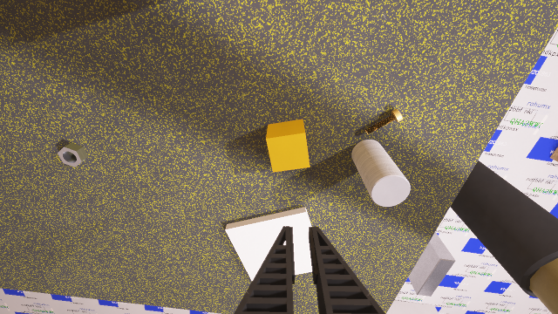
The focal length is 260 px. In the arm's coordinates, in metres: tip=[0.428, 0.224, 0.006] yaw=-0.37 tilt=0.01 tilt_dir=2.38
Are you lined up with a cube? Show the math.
Cube: at (288, 146)
Where the gripper would land: (294, 146)
Offset right in the image ≈ -0.005 m
Offset up in the image ≈ 0.000 m
Image right, in the arm's axes = (cos(yaw), sin(yaw)) = (cos(-0.37), sin(-0.37)) = (0.932, -0.362)
Image up, in the arm's axes = (-sin(yaw), cos(yaw)) = (0.362, 0.932)
Move = offset right × image right + offset up × image up = -0.005 × (0.932, -0.362) + 0.000 × (0.362, 0.932) = (-0.005, 0.002) m
Goal = tip + move = (0.428, 0.224) + (-0.005, 0.002) = (0.423, 0.226) m
Length of the move = √((-0.005)² + 0.002²) = 0.005 m
Lined up (within 0.02 m)? 0.005 < 0.02, so yes
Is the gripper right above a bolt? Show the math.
Bolt: at (385, 121)
Where the gripper would land: (294, 146)
Offset right in the image ≈ 0.082 m
Offset up in the image ≈ 0.013 m
Image right, in the arm's axes = (cos(yaw), sin(yaw)) = (cos(-0.37), sin(-0.37)) = (0.932, -0.362)
Image up, in the arm's axes = (-sin(yaw), cos(yaw)) = (0.362, 0.932)
Move = offset right × image right + offset up × image up = 0.082 × (0.932, -0.362) + 0.013 × (0.362, 0.932) = (0.081, -0.018) m
Goal = tip + move = (0.428, 0.224) + (0.081, -0.018) = (0.509, 0.206) m
Length of the move = √(0.081² + (-0.018)²) = 0.083 m
Lined up (within 0.02 m)? 0.083 ≥ 0.02, so no
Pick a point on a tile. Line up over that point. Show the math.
Tile: at (262, 235)
Where the gripper would land: (294, 146)
Offset right in the image ≈ -0.031 m
Offset up in the image ≈ -0.126 m
Image right, in the arm's axes = (cos(yaw), sin(yaw)) = (cos(-0.37), sin(-0.37)) = (0.932, -0.362)
Image up, in the arm's axes = (-sin(yaw), cos(yaw)) = (0.362, 0.932)
Move = offset right × image right + offset up × image up = -0.031 × (0.932, -0.362) + (-0.126) × (0.362, 0.932) = (-0.075, -0.106) m
Goal = tip + move = (0.428, 0.224) + (-0.075, -0.106) = (0.353, 0.118) m
Length of the move = √((-0.075)² + (-0.106)²) = 0.130 m
Lined up already (within 0.02 m)? 0.130 ≥ 0.02, so no
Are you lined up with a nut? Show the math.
Nut: at (70, 157)
Where the gripper would land: (294, 146)
Offset right in the image ≈ -0.220 m
Offset up in the image ≈ -0.031 m
Image right, in the arm's axes = (cos(yaw), sin(yaw)) = (cos(-0.37), sin(-0.37)) = (0.932, -0.362)
Image up, in the arm's axes = (-sin(yaw), cos(yaw)) = (0.362, 0.932)
Move = offset right × image right + offset up × image up = -0.220 × (0.932, -0.362) + (-0.031) × (0.362, 0.932) = (-0.216, 0.051) m
Goal = tip + move = (0.428, 0.224) + (-0.216, 0.051) = (0.212, 0.275) m
Length of the move = √((-0.216)² + 0.051²) = 0.222 m
Lined up (within 0.02 m)? 0.222 ≥ 0.02, so no
